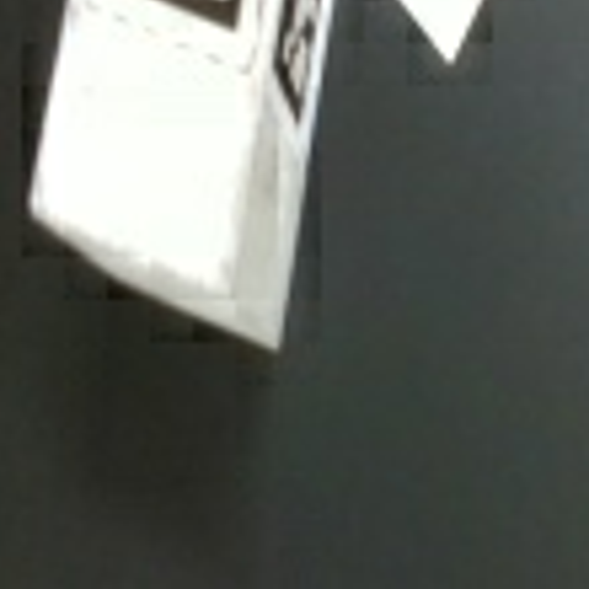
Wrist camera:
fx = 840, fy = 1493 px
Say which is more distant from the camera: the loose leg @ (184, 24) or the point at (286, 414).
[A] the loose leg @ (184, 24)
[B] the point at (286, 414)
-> B
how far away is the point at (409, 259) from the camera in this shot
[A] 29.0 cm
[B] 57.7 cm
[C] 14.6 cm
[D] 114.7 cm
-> C
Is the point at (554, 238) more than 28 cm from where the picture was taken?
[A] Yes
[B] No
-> B
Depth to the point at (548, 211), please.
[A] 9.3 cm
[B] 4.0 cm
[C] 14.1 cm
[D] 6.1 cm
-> C
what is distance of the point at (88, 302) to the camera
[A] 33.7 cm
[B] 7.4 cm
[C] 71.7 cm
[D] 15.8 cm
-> D
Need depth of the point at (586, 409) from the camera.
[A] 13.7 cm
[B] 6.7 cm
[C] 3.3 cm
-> A
